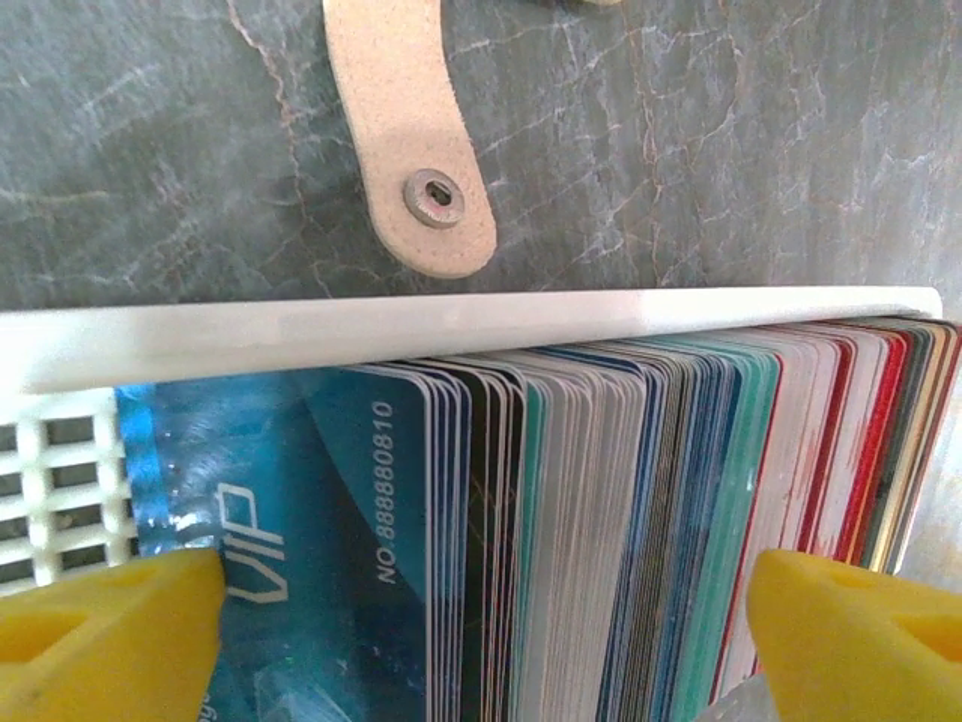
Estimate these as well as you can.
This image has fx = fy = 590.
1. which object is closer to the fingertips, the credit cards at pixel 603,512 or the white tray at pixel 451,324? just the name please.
credit cards
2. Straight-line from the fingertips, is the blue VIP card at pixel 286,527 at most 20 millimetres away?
no
